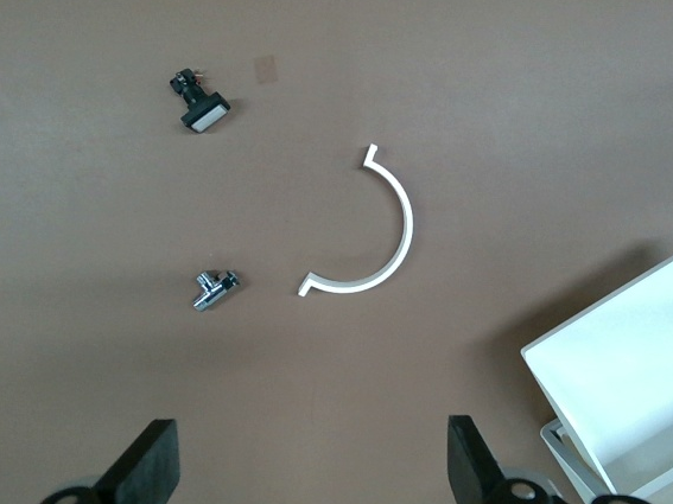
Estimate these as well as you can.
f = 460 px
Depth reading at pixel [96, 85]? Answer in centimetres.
52.1
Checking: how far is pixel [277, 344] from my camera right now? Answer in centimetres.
57.1
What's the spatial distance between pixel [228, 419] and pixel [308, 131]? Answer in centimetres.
37.2
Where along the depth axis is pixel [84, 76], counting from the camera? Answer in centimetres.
51.9
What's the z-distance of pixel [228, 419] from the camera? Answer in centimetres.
58.6
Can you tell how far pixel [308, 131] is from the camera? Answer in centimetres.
53.1
